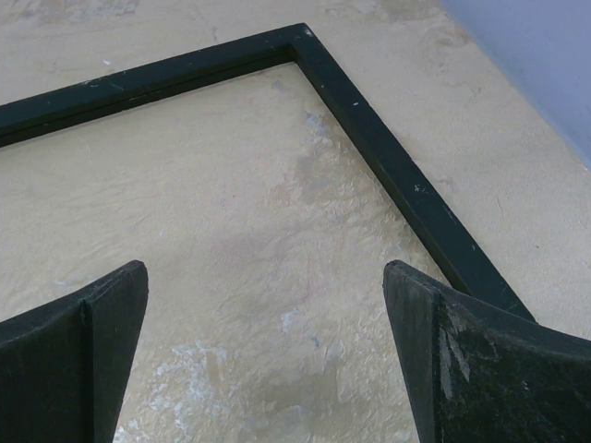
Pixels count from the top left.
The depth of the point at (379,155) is 24.9 centimetres.
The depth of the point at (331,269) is 22.2 centimetres.
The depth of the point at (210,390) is 18.7 centimetres.
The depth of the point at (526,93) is 33.2 centimetres.
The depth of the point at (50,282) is 20.9 centimetres.
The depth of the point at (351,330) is 20.5 centimetres.
